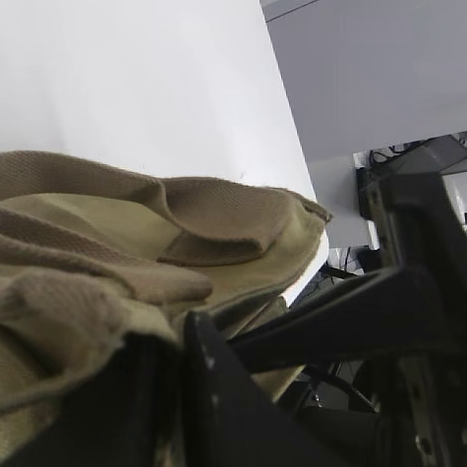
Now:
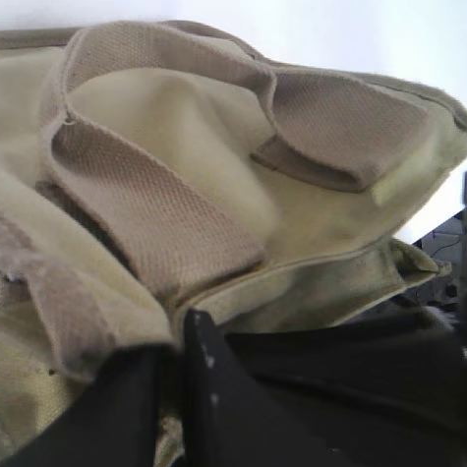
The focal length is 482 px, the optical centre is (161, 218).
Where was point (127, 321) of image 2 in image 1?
moved
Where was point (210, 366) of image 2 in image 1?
on the gripper
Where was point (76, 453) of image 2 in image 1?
on the gripper
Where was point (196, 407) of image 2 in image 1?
on the gripper
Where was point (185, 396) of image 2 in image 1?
on the gripper
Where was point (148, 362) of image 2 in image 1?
on the gripper
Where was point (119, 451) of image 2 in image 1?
on the gripper
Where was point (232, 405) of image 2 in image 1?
on the gripper
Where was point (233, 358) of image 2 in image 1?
on the gripper
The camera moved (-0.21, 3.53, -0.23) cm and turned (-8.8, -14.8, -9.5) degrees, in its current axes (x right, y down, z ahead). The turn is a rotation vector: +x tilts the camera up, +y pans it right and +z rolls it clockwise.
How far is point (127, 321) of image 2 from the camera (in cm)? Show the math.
Match in image 1: it moved, so can't triangulate
Estimated depth ≈ 9.2 cm
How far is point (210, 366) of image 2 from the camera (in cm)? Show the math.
Match in image 1: it moves with the camera, so can't triangulate
Estimated depth ≈ 9.0 cm
